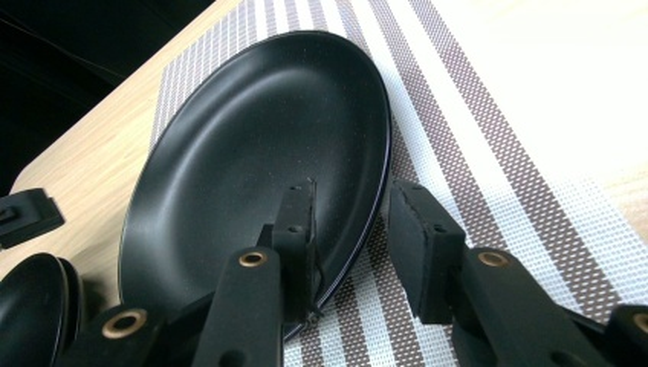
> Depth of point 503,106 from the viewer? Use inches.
5.9 in
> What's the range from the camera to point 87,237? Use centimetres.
33.9 cm
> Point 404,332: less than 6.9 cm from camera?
nope
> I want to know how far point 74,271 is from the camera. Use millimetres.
268 mm
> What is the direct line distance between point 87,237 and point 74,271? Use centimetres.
8.3 cm
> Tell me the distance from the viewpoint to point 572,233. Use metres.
0.117 m
